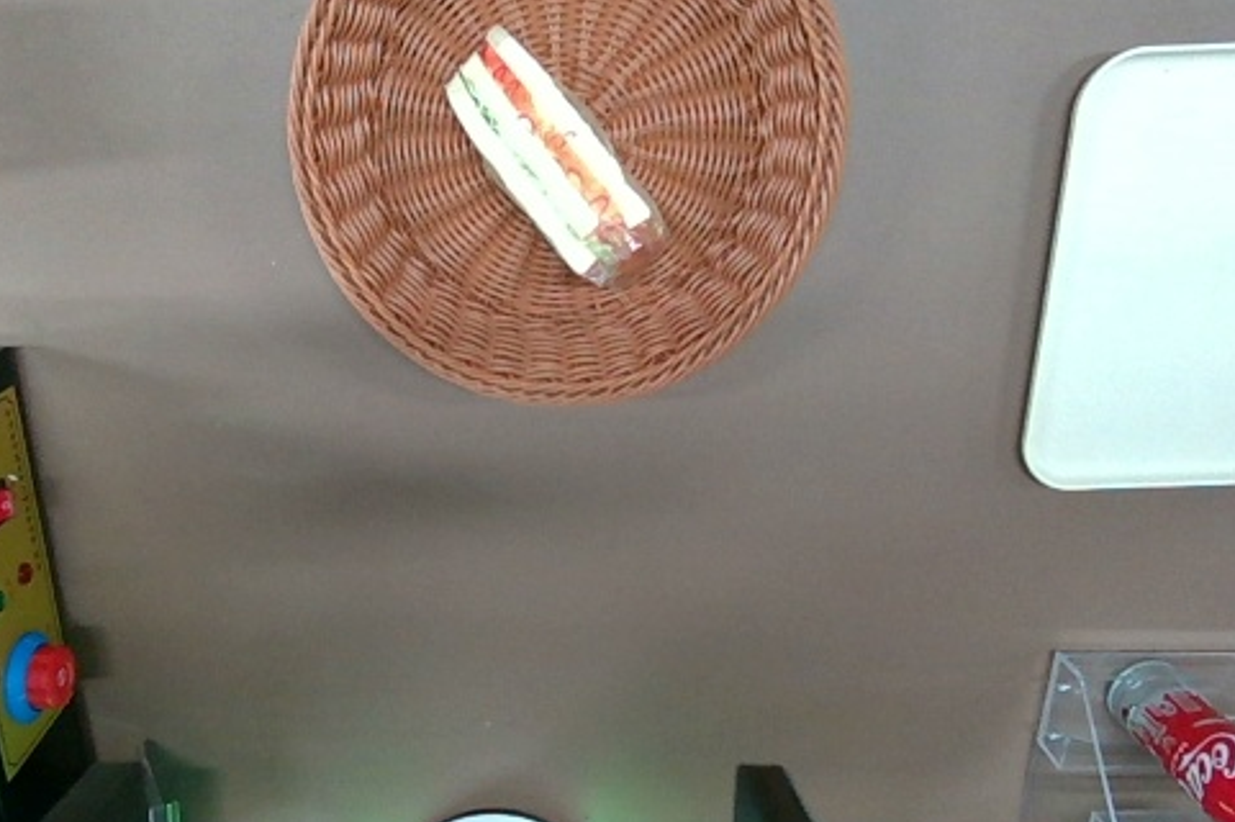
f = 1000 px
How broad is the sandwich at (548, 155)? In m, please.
0.050
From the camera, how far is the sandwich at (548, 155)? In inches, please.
19.3
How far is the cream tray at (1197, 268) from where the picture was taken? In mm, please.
593
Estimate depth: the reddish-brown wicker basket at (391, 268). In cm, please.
57.4
